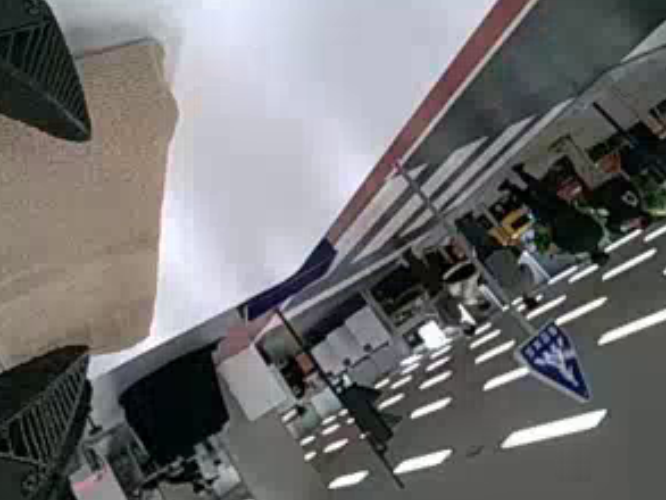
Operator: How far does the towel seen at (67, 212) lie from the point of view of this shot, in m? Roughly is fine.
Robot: In camera coordinates, the towel seen at (67, 212) has a depth of 0.3 metres.
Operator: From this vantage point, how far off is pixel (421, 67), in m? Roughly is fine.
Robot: The camera is separated from pixel (421, 67) by 0.5 metres.
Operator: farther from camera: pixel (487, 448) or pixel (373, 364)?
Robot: Between pixel (487, 448) and pixel (373, 364), the object deeper in the scene is pixel (373, 364).
